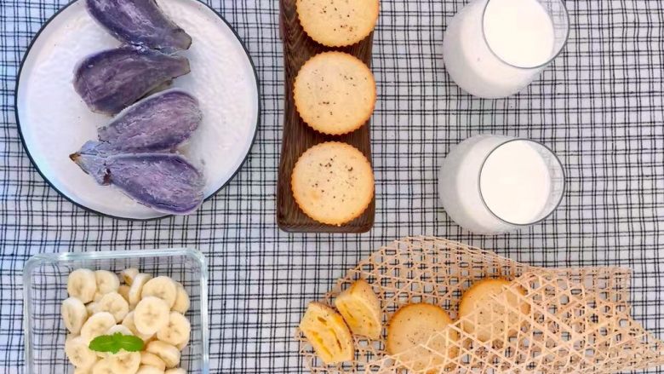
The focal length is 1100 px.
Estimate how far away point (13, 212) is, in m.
0.98
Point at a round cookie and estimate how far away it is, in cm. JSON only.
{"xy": [334, 93], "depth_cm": 93.5}
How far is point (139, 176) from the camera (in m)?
0.92
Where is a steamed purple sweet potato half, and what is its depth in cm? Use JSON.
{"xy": [148, 178], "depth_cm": 92.5}
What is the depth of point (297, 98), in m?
0.94
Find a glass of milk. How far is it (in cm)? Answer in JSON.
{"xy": [500, 183], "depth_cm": 92.1}
